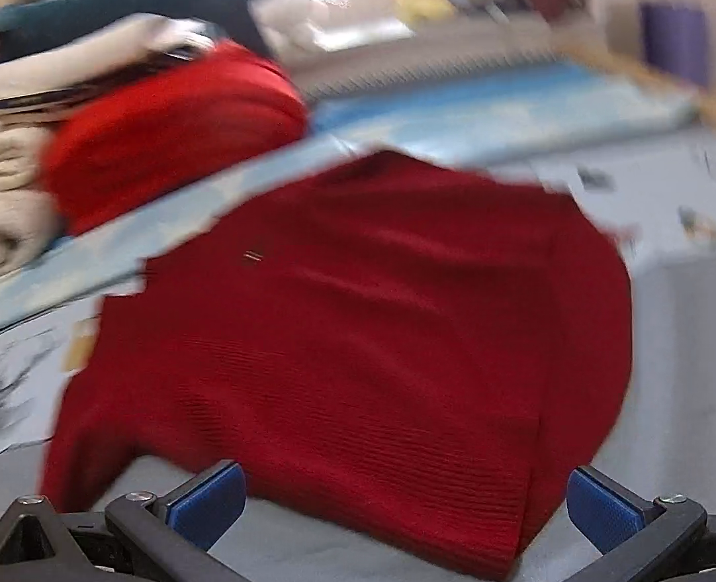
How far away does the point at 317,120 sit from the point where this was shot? 1.011 metres
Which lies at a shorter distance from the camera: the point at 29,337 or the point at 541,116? the point at 29,337
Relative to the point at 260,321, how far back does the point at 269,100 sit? 0.499 metres
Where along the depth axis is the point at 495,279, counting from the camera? 0.447 metres
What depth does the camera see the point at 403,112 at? 0.929 metres
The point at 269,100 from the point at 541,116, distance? 0.538 metres
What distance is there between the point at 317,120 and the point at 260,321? 0.669 metres
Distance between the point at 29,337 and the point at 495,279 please 0.651 metres
